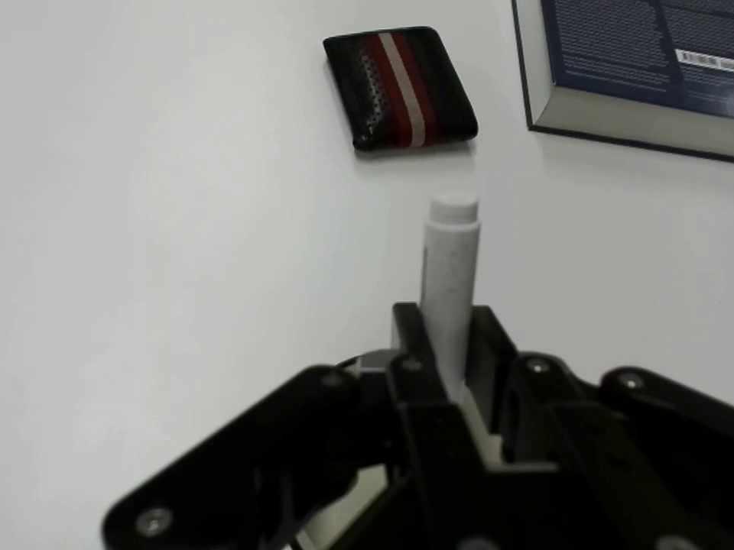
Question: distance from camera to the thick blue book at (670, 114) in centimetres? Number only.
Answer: 42.2

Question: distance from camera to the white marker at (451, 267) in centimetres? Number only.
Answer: 15.4

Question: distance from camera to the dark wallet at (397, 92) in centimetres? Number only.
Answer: 39.2

